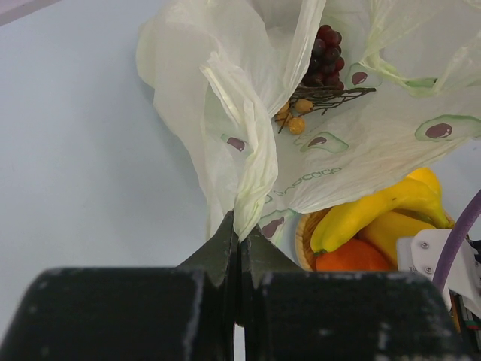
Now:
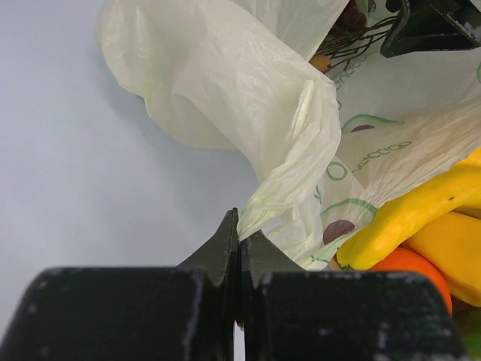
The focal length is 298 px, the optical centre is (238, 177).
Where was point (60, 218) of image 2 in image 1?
[68, 184]
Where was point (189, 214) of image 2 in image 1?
[186, 200]
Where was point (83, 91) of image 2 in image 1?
[113, 84]
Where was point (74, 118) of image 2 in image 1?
[100, 104]
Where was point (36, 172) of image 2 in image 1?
[55, 141]
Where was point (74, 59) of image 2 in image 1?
[111, 58]
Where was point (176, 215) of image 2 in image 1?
[174, 198]
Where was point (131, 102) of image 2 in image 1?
[153, 101]
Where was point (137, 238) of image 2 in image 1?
[136, 212]
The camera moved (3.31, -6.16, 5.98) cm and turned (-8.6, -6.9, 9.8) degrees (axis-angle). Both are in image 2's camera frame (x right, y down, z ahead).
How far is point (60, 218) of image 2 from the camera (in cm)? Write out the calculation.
Match in image 1: (68, 184)
Lens distortion: small
With the camera's turn undone = (68, 184) rotated by (8.6, 6.9, -9.8) degrees = (112, 165)
Disparity in y = 165 - 218 = -53 px
Pixels from centre = 165 - 177 = -12 px
Depth = (focal length * move down - pixels from centre * move ahead) / disparity = (298 * (-6.16) - (-12) * 5.98) / (-53) = (-1835.68 - (-71.76)) / (-53) = -1763.92 / (-53) = 33.3 cm
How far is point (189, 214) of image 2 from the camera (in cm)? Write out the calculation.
Match in image 1: (186, 200)
Lens distortion: small
With the camera's turn undone = (186, 200) rotated by (8.6, 6.9, -9.8) degrees = (223, 161)
Disparity in y = 161 - 214 = -53 px
Pixels from centre = 161 - 177 = -16 px
Depth = (focal length * move down - pixels from centre * move ahead) / disparity = (298 * (-6.16) - (-16) * 5.98) / (-53) = (-1835.68 - (-95.68)) / (-53) = -1740 / (-53) = 32.8 cm
